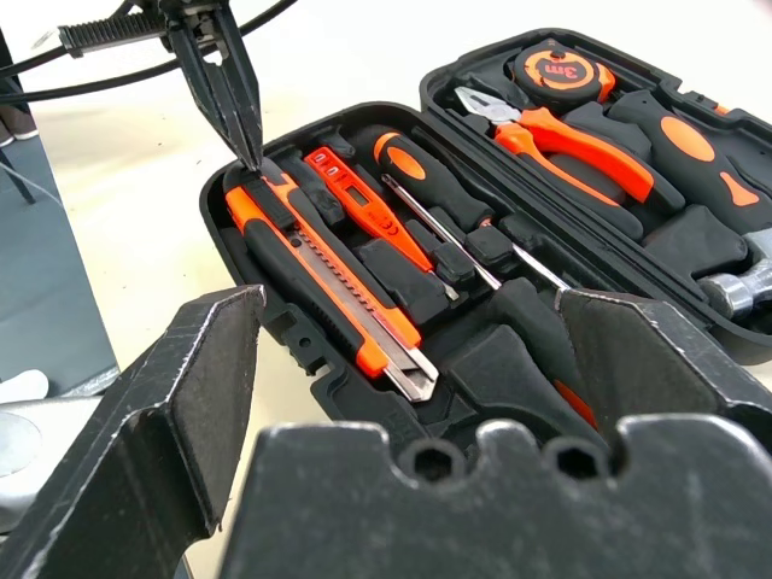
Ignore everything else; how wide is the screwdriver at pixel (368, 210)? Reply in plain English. Side to side, the width of the screwdriver at pixel (368, 210) is about 17mm.
